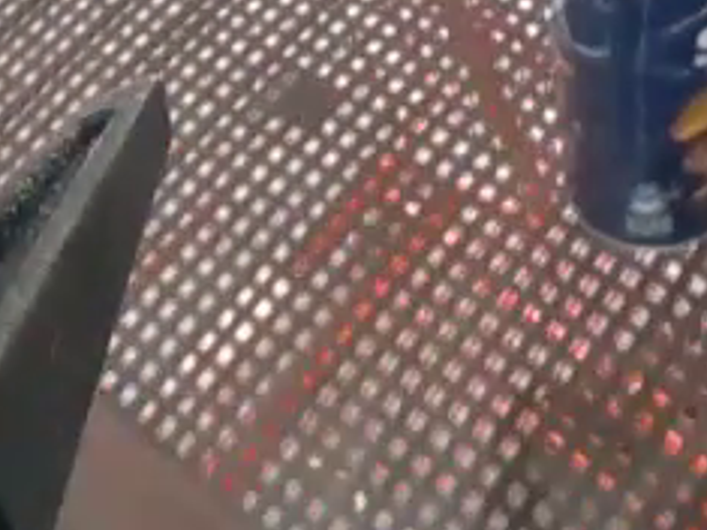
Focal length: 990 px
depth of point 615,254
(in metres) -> Somewhere near 0.36 metres.
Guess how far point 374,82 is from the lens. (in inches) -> 17 inches, roughly.
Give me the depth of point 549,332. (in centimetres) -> Roughly 35 centimetres from the viewpoint.
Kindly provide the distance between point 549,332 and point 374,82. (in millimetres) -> About 136 millimetres apart.
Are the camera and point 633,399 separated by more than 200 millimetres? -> yep
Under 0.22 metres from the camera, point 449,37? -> nope
